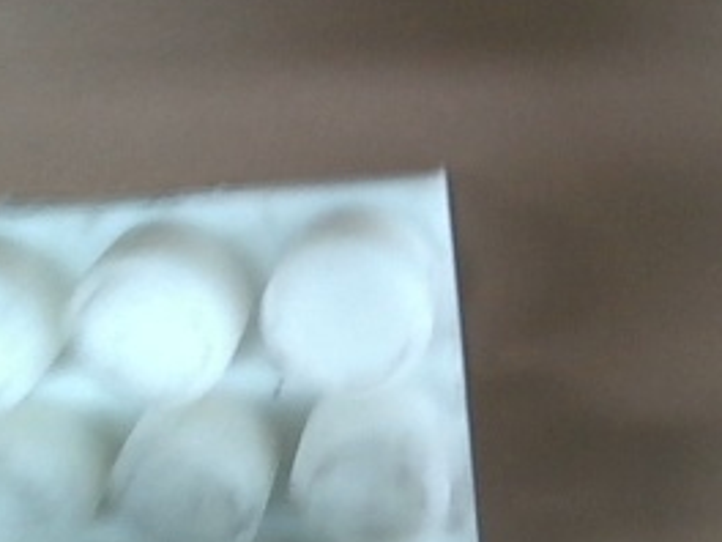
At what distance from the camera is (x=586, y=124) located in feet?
0.577

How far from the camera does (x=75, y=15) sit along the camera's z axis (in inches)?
6.96

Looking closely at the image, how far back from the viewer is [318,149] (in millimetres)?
182

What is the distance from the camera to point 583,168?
0.587 feet

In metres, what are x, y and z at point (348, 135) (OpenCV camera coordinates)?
(-0.002, -0.023, 0.181)

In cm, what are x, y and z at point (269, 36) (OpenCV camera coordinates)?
(-1.5, -3.8, 17.5)

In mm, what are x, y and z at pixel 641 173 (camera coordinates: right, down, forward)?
(48, -17, 178)

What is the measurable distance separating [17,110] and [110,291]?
1.44 inches

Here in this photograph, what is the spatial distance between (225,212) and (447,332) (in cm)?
4.3

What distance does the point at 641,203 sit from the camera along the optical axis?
0.180 metres

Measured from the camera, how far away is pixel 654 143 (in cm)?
17.6

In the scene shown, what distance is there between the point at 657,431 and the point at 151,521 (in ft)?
0.308

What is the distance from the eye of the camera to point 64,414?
0.624 feet

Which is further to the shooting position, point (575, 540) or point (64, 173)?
point (575, 540)

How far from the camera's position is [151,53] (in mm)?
178

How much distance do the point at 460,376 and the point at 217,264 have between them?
0.048 m

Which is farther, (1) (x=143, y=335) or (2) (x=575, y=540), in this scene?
(2) (x=575, y=540)

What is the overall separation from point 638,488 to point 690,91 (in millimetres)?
78

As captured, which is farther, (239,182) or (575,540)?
(575,540)

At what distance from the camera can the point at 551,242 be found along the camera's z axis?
0.185 m

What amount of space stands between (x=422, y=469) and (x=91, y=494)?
0.058 m
